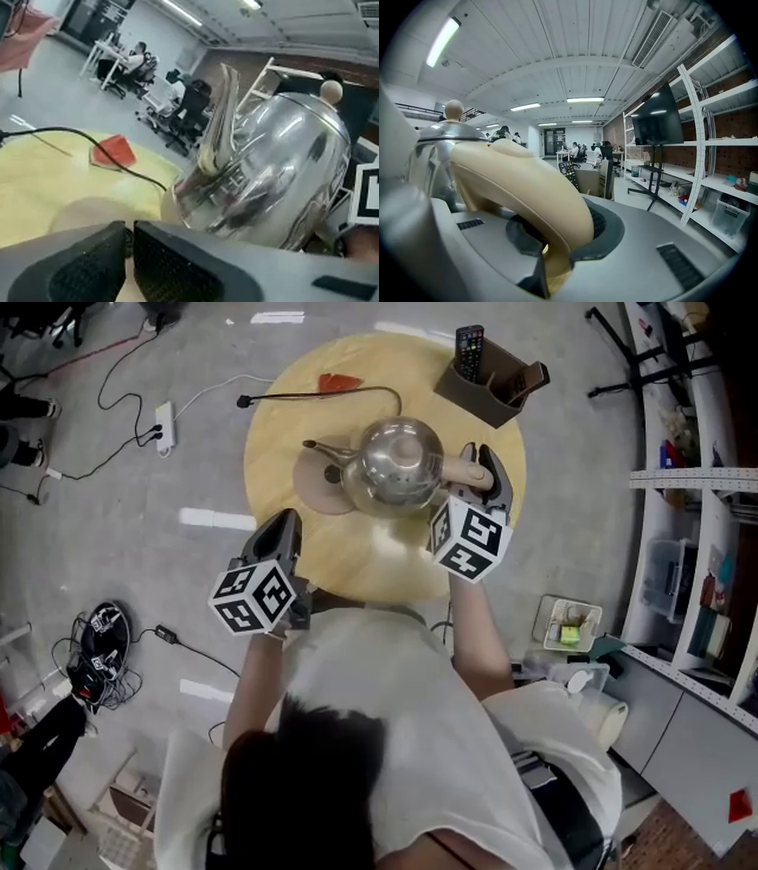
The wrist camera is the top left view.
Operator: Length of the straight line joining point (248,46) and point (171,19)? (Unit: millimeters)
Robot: roughly 2016 mm
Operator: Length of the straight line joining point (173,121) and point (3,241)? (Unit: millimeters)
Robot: roughly 3139 mm
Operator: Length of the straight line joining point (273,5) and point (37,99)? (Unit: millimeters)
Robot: roughly 3836 mm
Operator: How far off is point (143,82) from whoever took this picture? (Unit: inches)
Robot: roughly 186.3 in
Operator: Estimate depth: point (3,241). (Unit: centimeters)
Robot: roughly 13.7 cm
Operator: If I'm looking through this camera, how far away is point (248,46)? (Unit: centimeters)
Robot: roughly 463.4 cm
